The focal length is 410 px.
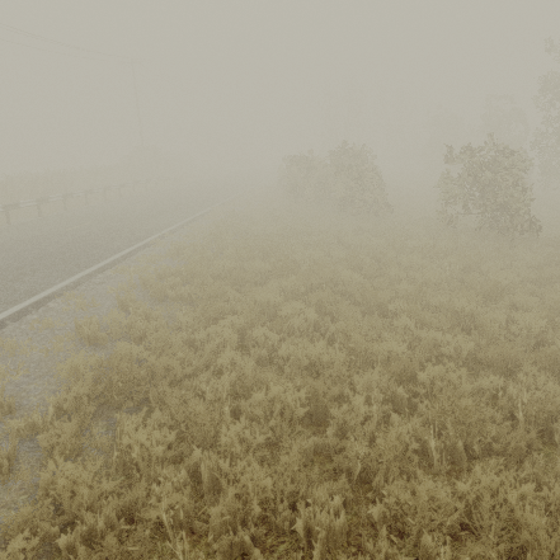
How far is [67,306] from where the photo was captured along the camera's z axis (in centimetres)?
933

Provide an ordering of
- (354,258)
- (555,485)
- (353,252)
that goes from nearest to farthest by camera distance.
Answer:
(555,485), (354,258), (353,252)

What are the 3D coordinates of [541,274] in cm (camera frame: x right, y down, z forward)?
(668, -15, 994)

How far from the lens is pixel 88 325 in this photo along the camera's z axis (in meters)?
7.70

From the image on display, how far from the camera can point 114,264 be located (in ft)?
40.2

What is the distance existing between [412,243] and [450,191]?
3222 millimetres

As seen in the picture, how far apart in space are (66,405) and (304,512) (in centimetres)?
310

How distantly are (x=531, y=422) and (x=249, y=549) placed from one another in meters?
3.88

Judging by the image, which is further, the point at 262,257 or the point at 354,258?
the point at 262,257

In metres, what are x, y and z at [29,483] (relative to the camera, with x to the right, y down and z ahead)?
(-2.59, 2.09, 4.65)

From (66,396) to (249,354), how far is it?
8.98 feet

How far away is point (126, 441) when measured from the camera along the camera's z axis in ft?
15.0

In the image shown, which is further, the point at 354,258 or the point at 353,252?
the point at 353,252

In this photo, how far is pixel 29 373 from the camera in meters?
6.70

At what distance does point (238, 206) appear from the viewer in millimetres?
23342

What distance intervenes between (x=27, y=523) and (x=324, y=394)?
336cm

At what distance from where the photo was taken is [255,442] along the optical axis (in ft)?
15.5

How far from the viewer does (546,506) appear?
4.11 metres

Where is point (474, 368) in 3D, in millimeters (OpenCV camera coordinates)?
(3220, 1443, 6657)

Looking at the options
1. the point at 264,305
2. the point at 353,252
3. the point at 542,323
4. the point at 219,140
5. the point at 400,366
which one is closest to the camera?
the point at 400,366

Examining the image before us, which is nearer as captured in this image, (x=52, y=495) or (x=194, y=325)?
(x=52, y=495)

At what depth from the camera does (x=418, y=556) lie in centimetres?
382

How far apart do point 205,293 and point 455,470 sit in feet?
19.3
